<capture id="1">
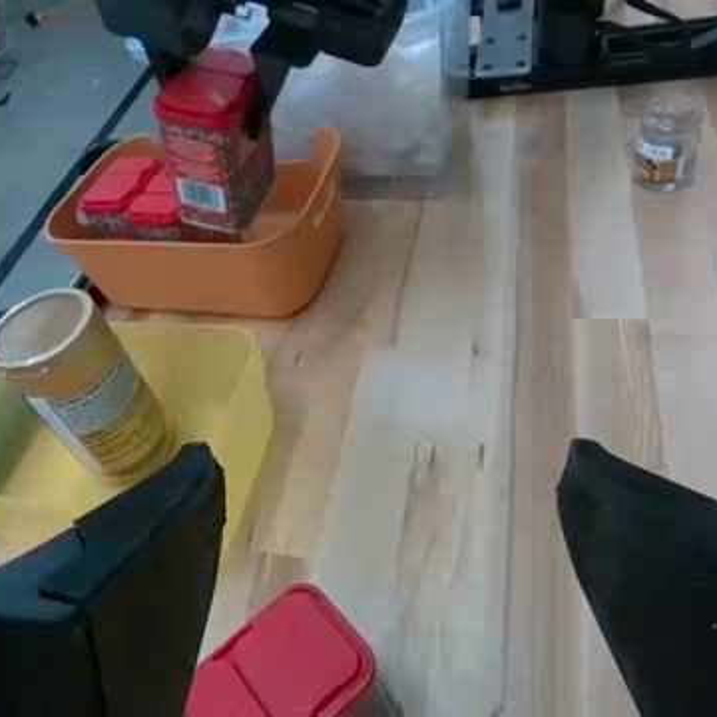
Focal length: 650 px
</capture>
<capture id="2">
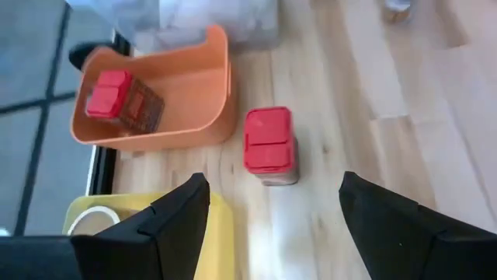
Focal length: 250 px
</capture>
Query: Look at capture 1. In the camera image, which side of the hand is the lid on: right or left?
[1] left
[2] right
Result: [1] left
